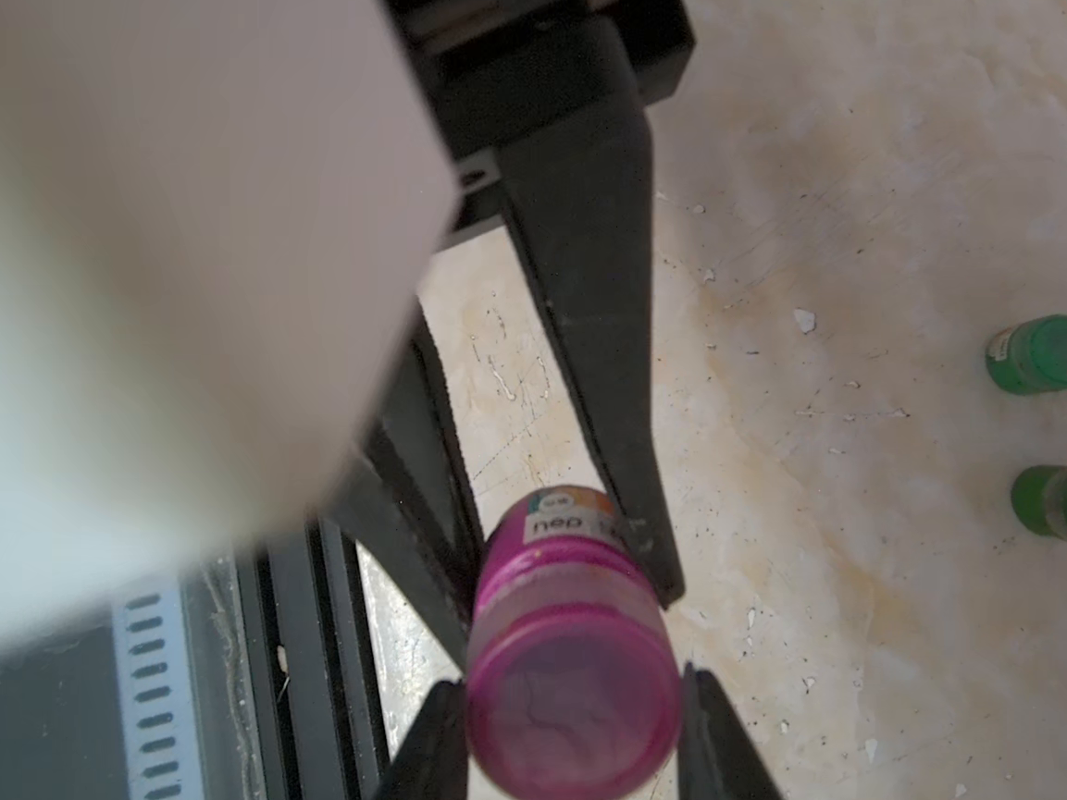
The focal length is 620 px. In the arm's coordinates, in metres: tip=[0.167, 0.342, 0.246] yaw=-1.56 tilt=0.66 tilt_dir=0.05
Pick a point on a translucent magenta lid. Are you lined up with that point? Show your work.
Translucent magenta lid: at (572, 714)
Spot straight below the gripper: (566, 711)
Gap right in the picture ≈ 0.001 m
Gap up in the picture ≈ 0.001 m
Picture right, in the arm's axes = (cos(yaw), sin(yaw)) = (cos(-1.56), sin(-1.56)) = (0.011, -1.000)
Picture up, in the arm's axes = (-sin(yaw), cos(yaw)) = (1.000, 0.011)
Move = gap right · picture right + gap up · picture up = 0.001 · (0.011, -1.000) + 0.001 · (1.000, 0.011) = (0.001, -0.001) m
Target = tip + move = (0.167, 0.342) + (0.001, -0.001) = (0.168, 0.341) m
Distance to move = √(0.001² + (-0.001)²) = 0.001 m
Lined up (within 0.02 m)? 0.001 < 0.02, so yes
